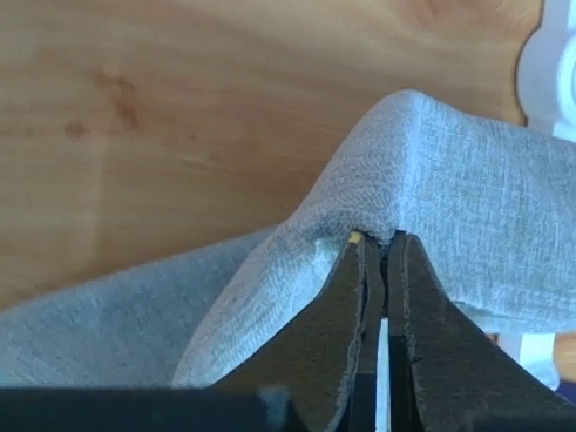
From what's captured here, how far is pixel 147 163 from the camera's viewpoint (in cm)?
30.8

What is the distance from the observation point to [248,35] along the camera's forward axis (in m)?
0.318

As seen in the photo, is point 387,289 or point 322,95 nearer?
point 387,289

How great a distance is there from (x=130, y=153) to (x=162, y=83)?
0.030m

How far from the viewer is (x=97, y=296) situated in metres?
0.305

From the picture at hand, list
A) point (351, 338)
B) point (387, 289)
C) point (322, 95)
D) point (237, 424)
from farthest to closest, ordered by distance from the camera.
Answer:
1. point (322, 95)
2. point (387, 289)
3. point (351, 338)
4. point (237, 424)

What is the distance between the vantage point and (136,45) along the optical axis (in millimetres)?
295

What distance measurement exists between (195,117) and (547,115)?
0.656 ft

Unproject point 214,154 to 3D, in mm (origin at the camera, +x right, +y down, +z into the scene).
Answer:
(-30, -26, 323)

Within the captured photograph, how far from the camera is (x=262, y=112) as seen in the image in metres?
0.330

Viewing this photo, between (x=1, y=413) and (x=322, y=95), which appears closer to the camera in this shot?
(x=1, y=413)

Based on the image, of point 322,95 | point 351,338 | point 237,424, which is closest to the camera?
point 237,424

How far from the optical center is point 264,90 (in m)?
0.328

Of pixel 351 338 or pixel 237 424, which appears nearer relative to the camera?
pixel 237 424

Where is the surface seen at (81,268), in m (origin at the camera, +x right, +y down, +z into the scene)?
(-0.077, 0.019, 0.304)

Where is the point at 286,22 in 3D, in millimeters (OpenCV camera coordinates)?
(0, -83, 326)

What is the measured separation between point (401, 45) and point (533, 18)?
0.320 ft

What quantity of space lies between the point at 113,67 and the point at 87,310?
92 millimetres

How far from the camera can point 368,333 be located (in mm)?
97

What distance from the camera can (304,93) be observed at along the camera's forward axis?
34.0 centimetres

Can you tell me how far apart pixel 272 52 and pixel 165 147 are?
0.061m

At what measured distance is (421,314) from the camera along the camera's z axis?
0.101m

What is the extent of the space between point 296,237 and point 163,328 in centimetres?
16.1
